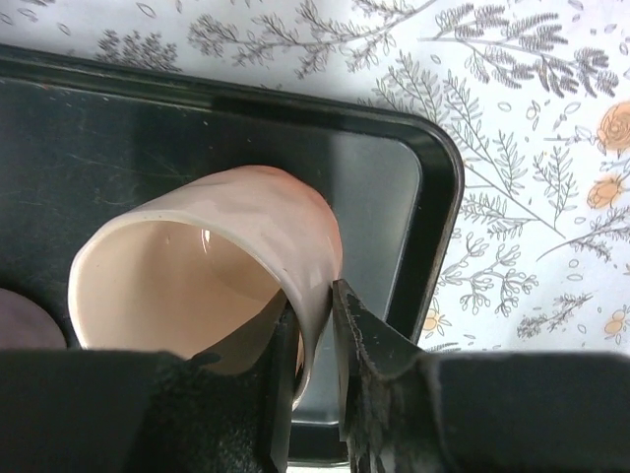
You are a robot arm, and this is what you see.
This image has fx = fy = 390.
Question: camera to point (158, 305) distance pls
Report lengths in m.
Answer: Approximately 0.169 m.

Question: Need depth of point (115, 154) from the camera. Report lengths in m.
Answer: Approximately 0.202 m.

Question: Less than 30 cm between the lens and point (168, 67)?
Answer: Yes.

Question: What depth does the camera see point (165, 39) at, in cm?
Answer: Approximately 18.4 cm.

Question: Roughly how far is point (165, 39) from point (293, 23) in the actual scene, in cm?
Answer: Approximately 6.2 cm.

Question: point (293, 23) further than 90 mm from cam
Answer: Yes.

